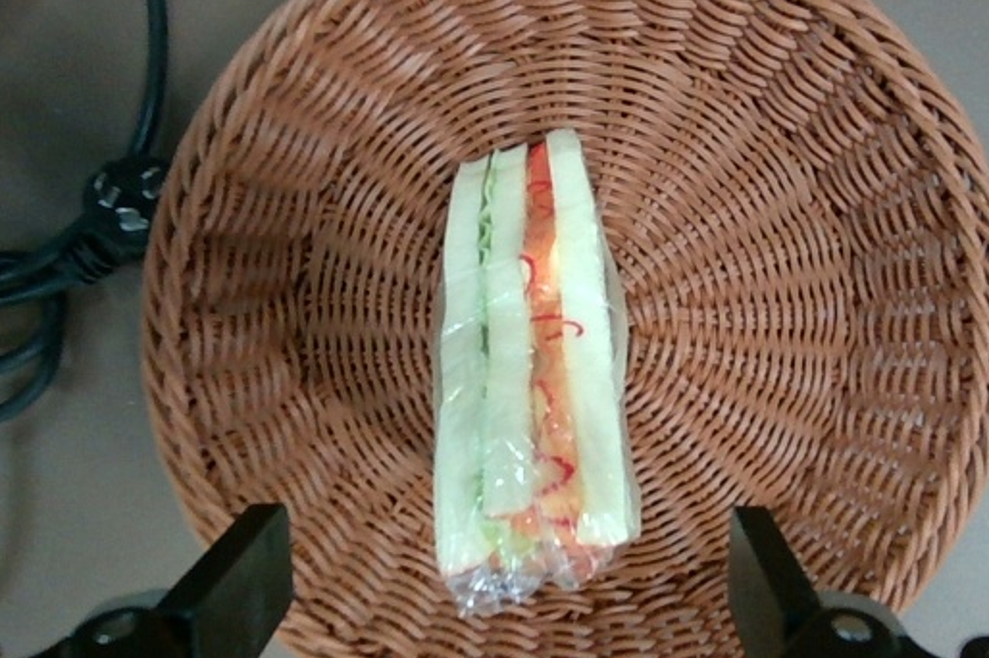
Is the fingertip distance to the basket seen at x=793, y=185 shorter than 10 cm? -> No
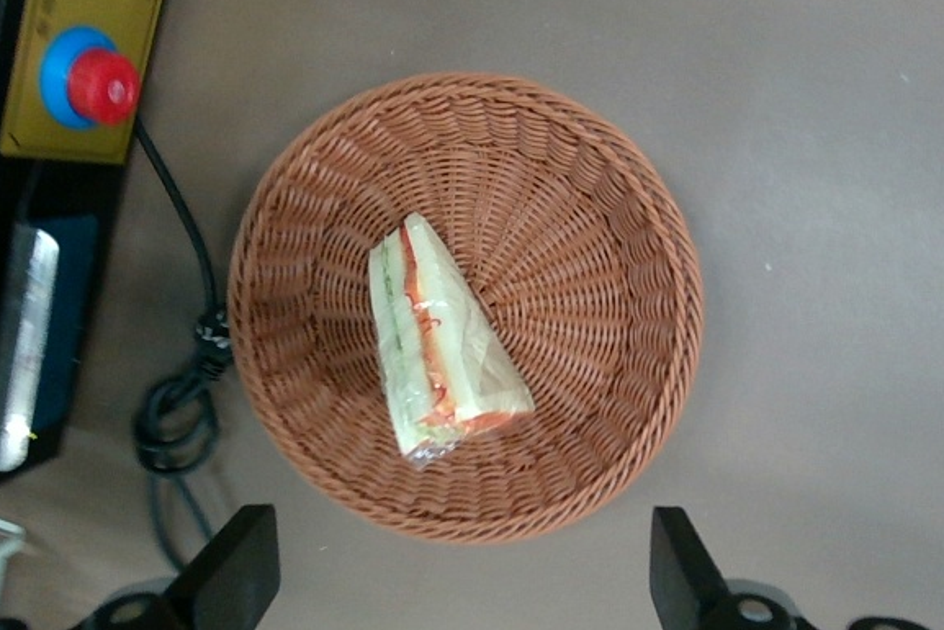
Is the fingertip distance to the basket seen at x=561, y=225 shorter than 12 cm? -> No
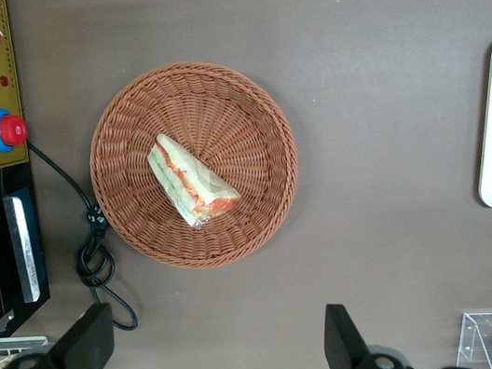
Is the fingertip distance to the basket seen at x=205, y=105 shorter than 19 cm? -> No
